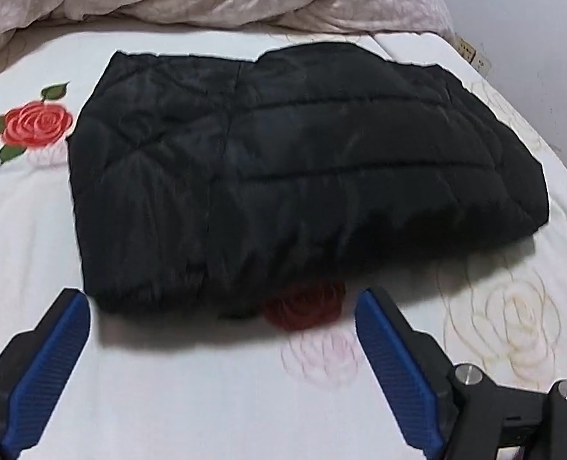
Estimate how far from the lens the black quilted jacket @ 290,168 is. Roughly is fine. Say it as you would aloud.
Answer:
twenty-eight centimetres
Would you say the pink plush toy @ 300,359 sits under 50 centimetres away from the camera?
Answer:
pink plush toy not visible
